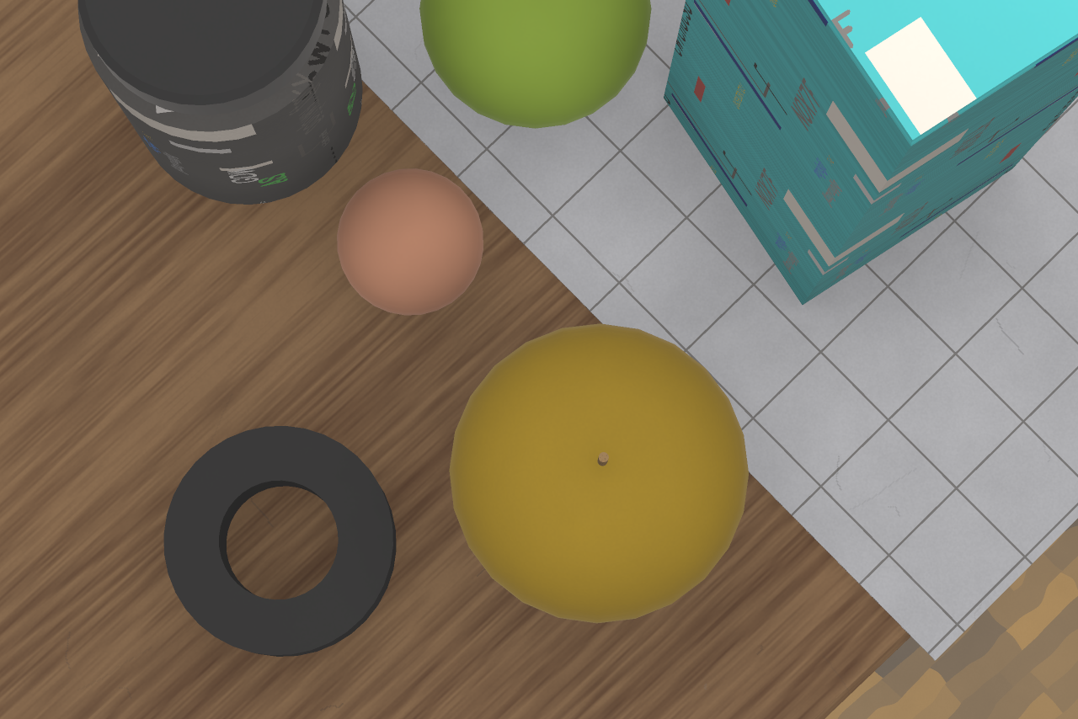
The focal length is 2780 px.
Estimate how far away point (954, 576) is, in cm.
76.4
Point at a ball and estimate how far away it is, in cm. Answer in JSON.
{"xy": [410, 242], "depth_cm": 73.6}
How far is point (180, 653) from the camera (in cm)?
76.1
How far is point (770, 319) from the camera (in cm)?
77.3
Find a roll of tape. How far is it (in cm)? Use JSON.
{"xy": [217, 506], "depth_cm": 74.7}
